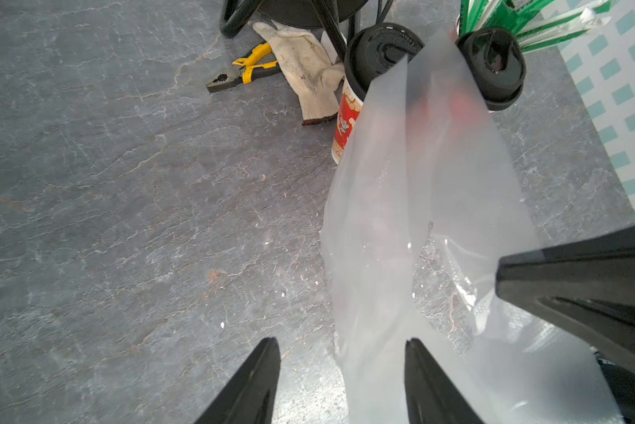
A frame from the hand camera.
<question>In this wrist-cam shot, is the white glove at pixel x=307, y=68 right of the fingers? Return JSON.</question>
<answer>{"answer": false}</answer>
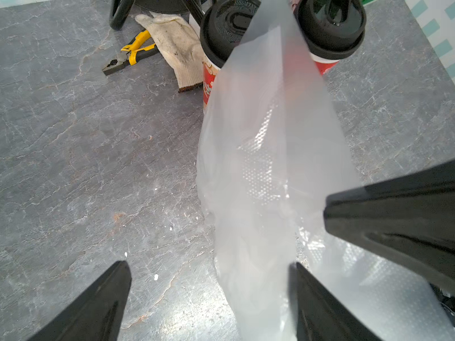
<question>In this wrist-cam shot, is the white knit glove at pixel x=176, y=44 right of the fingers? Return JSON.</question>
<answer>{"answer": false}</answer>
